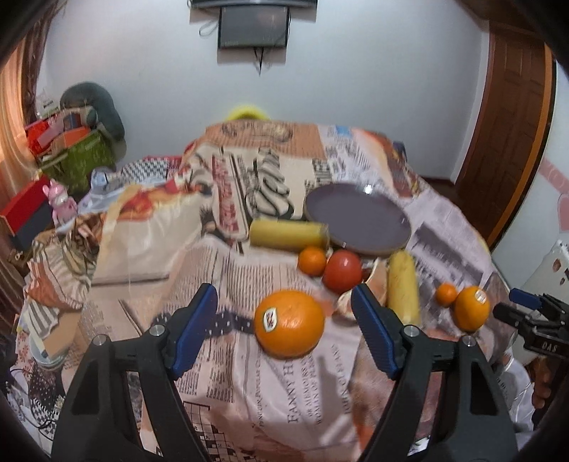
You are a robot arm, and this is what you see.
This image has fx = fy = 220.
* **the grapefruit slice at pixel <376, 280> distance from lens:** 237 mm
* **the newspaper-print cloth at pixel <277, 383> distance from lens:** 164 mm
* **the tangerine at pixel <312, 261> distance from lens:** 267 mm
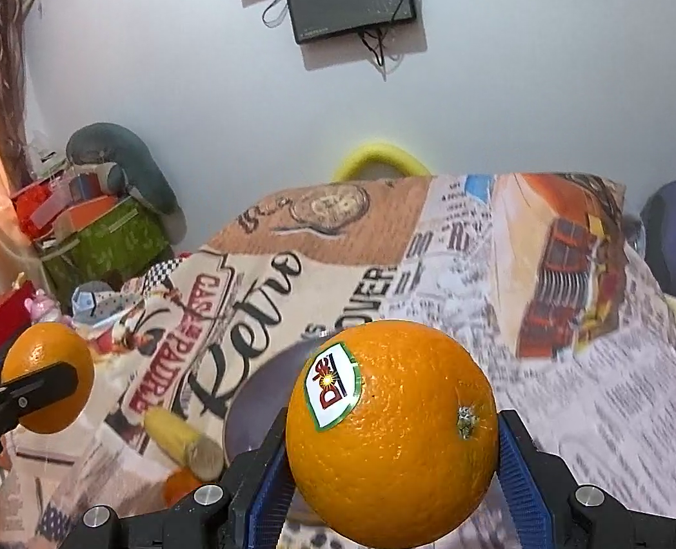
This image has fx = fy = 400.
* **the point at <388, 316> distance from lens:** 423 mm
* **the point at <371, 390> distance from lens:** 85 mm
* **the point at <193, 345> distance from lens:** 468 mm
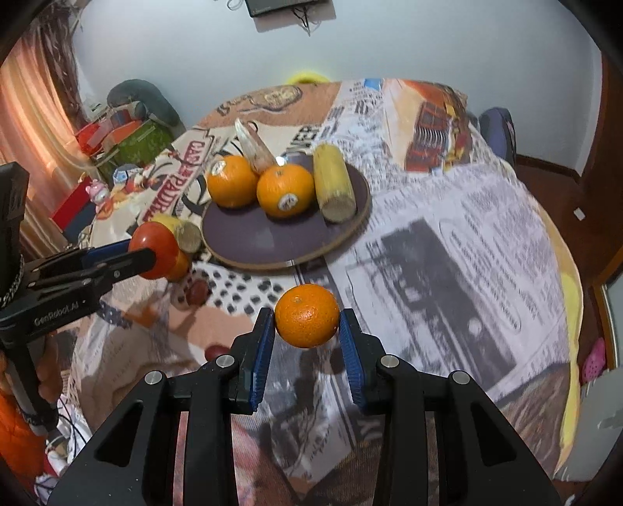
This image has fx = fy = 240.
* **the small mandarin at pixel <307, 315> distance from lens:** 110 mm
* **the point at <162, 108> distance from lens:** 1128 mm
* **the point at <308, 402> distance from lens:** 148 mm
